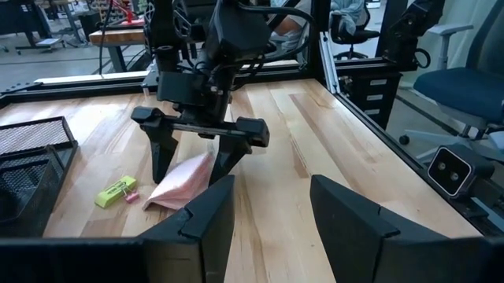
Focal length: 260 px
Q: move needed by the fingertips to reach the yellow eraser at 111,195, gripper frame
A: left 18.4 cm, down 10.9 cm, forward 17.1 cm
